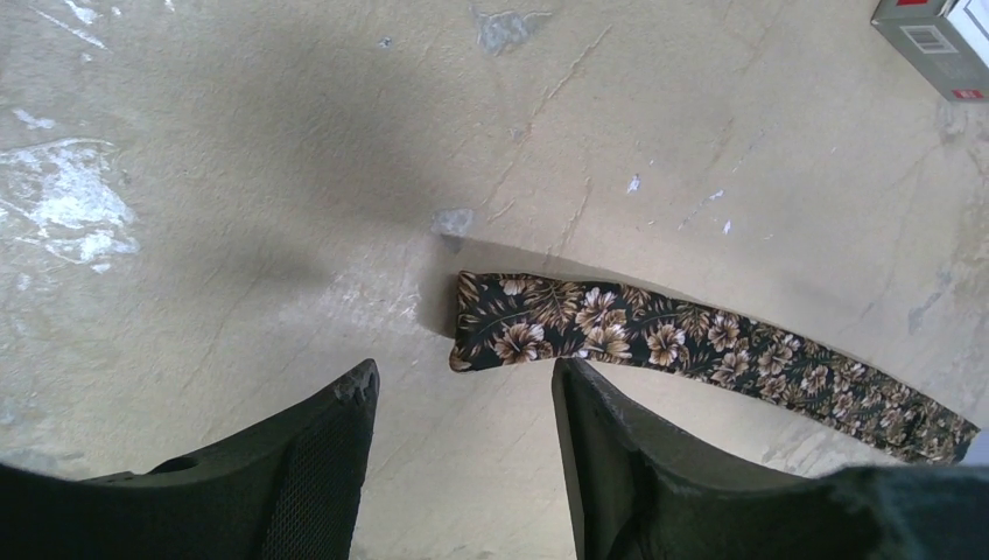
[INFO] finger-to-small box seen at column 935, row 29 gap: 27.0 cm.
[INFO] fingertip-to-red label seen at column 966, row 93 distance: 33.7 cm.
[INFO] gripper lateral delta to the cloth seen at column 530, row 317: 1.9 cm to the right.
